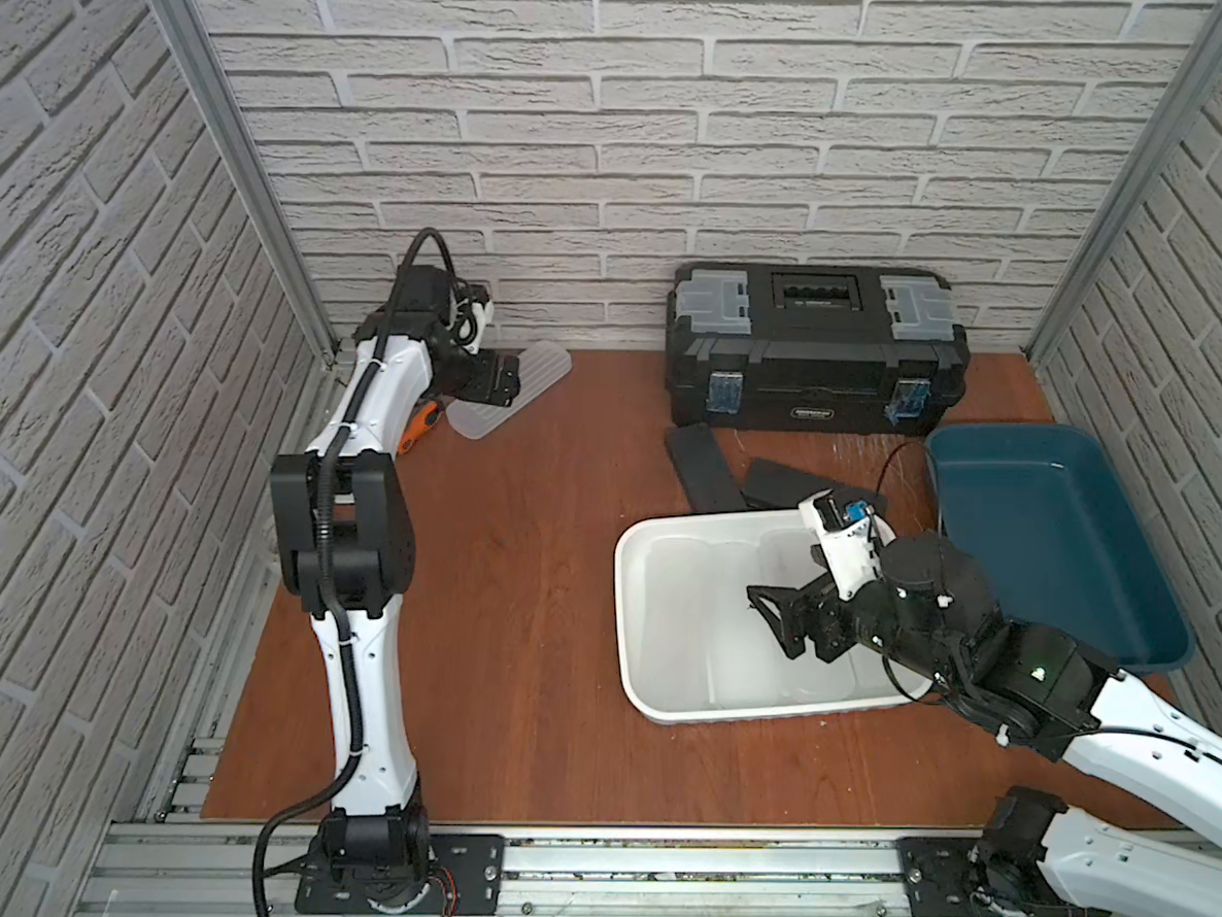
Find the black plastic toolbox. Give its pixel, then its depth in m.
(769, 346), 0.994 m
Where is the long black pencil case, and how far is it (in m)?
(708, 486), 1.043 m
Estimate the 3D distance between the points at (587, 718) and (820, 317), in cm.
60.2
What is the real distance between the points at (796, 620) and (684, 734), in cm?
27.8
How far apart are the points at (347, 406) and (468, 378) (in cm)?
26.2
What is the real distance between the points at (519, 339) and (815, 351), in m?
0.517
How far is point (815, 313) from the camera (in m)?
1.041
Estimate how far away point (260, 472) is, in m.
1.080
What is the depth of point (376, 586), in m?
0.603
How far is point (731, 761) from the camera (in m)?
0.834
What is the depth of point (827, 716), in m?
0.861
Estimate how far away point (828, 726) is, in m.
0.857
